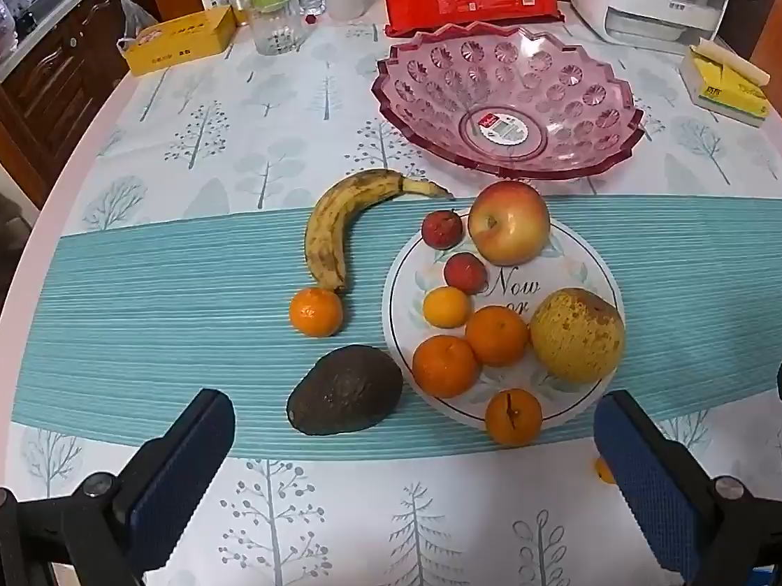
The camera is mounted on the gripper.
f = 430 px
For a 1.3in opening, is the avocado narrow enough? No
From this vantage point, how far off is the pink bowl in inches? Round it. About 19in
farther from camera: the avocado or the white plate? The white plate
